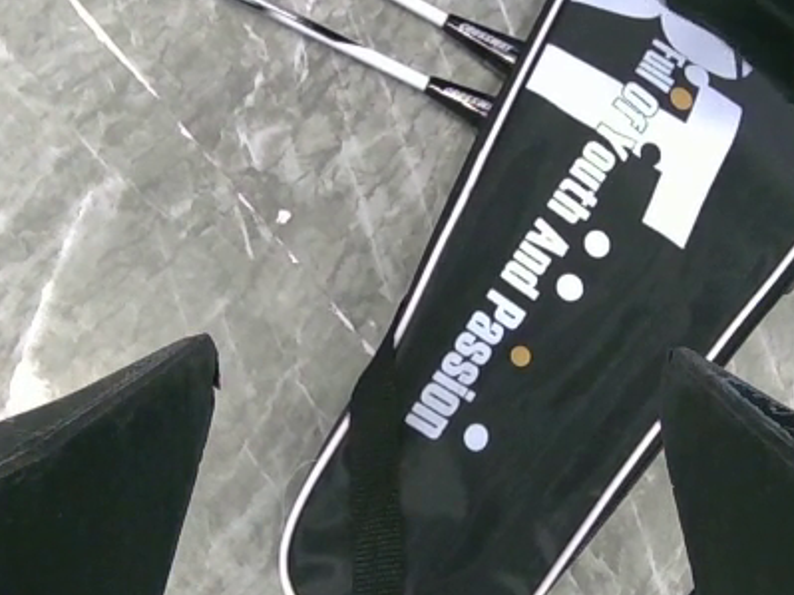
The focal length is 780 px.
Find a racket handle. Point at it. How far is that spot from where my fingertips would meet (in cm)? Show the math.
Where the fingertips would meet: pixel (435, 360), depth ≈ 14.9 cm
Racket handle: pixel (490, 44), depth ≈ 37.4 cm
Forward = object depth - fingertip depth = 37.4 - 14.9 = 22.5 cm
Right of the fingertips ≈ 1.7 cm
Down from the fingertips ≈ -12.5 cm
Distance = √(forward² + right² + down²) = √(22.5² + 1.7² + (-12.5)²) = 25.8 cm
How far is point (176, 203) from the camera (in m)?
0.332
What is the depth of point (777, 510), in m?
0.093
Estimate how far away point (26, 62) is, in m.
0.327
